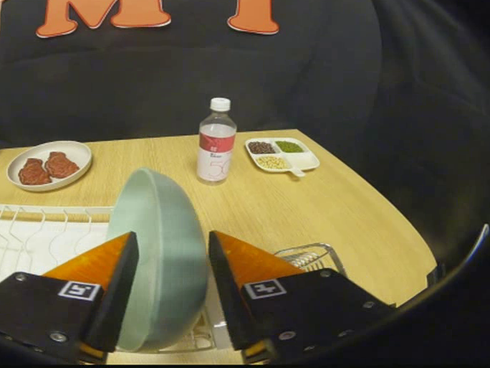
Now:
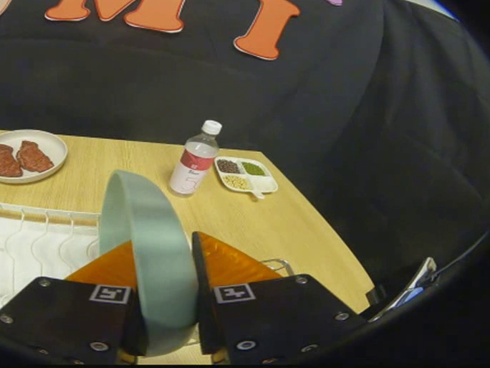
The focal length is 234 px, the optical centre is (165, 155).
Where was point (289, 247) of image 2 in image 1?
[340, 226]
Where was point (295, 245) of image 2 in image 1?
[346, 224]
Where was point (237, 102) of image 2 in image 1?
[254, 81]
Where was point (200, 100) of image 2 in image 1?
[214, 85]
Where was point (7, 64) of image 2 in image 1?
[21, 87]
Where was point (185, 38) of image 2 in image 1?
[178, 28]
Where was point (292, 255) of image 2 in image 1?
[343, 236]
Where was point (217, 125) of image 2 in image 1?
[225, 101]
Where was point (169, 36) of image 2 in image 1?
[162, 29]
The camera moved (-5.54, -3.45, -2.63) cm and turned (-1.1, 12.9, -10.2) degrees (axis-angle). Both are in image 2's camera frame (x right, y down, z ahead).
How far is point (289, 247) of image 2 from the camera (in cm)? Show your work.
Same point in image 1: (340, 226)
Lens distortion: too large to triangulate
Depth by eye: about 37.3 cm
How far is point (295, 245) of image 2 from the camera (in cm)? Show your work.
Same point in image 1: (346, 224)
Lens distortion: too large to triangulate
Depth by eye: about 37.7 cm
